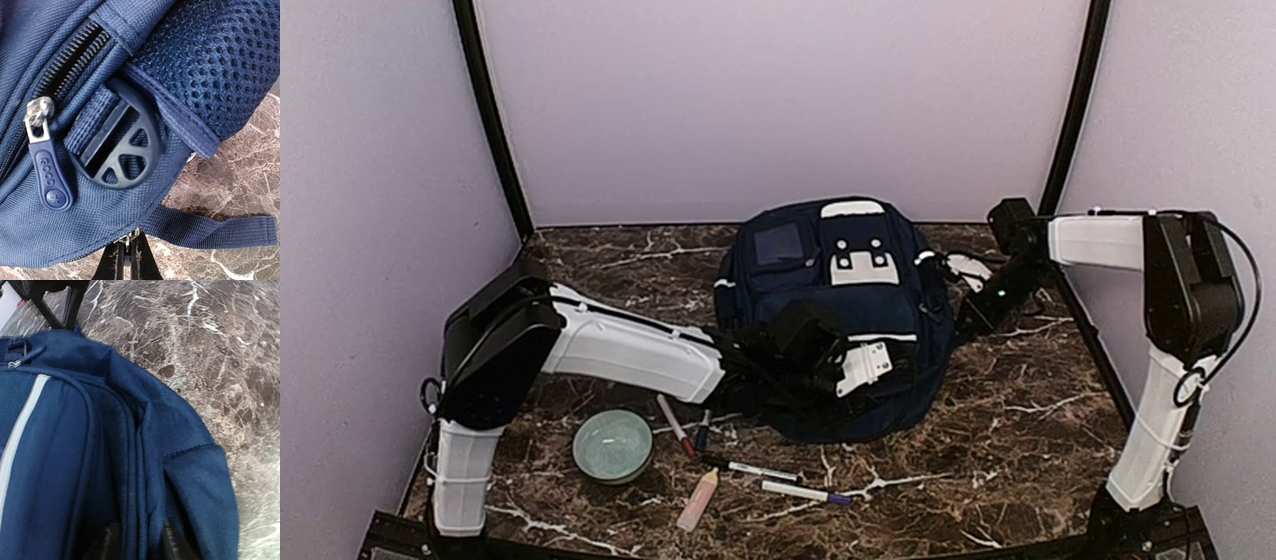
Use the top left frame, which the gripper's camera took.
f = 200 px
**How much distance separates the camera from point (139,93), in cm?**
I'd estimate 6.9 cm.

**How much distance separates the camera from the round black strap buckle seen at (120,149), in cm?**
I'd estimate 6.6 cm.

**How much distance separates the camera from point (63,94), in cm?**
I'd estimate 6.6 cm.

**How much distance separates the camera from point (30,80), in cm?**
I'd estimate 6.3 cm.

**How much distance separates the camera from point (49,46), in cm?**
I'd estimate 6.1 cm.

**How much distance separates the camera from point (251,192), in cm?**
I'd estimate 13.1 cm.

